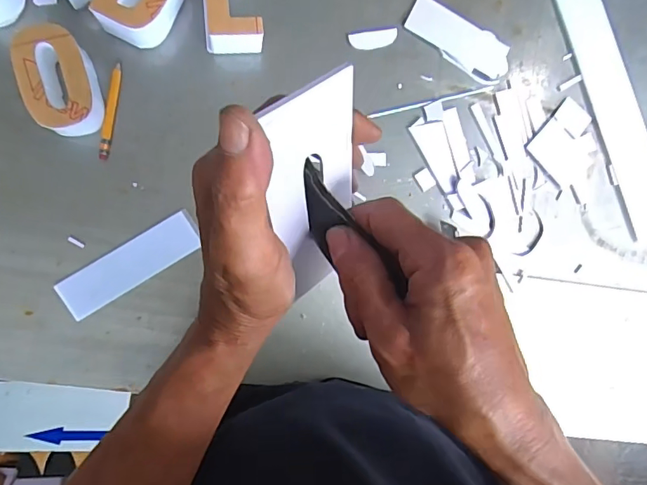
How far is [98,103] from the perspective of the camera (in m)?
0.437

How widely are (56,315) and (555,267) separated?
0.499m

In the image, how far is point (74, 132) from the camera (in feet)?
1.402

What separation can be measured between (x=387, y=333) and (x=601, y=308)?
1.366ft

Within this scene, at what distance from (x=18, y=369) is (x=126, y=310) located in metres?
0.101

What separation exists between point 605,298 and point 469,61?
297 millimetres

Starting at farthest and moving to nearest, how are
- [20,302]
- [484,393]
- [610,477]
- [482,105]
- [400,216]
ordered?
[610,477], [482,105], [20,302], [400,216], [484,393]

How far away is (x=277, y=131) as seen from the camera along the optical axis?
197 mm

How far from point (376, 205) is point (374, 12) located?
1.075ft

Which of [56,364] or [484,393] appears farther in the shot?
[56,364]

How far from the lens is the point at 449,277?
20.4cm

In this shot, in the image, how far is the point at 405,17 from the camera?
48.2 cm

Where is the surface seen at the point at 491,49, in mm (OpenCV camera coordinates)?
(175, -201, 495)

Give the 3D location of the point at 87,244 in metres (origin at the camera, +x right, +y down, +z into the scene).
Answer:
(-0.218, 0.002, 0.438)

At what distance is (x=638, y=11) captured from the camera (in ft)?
1.749

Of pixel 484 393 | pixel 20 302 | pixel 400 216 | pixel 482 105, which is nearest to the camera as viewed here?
pixel 484 393

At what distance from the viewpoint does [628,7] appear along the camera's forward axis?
1.749ft

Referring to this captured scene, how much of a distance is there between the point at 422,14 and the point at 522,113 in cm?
14.6

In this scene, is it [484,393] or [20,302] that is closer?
[484,393]

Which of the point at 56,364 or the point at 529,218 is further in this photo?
the point at 529,218

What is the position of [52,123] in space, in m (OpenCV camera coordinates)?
(-0.224, -0.099, 0.394)

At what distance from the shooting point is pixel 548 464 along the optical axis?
0.689 feet

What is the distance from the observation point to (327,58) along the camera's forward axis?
46.8cm
